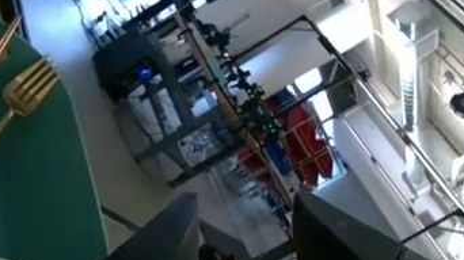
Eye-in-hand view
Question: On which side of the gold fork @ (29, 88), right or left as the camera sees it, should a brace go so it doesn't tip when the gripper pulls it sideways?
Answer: right

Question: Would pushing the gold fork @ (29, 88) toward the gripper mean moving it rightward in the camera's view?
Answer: yes

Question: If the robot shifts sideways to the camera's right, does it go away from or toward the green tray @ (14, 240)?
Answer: away from

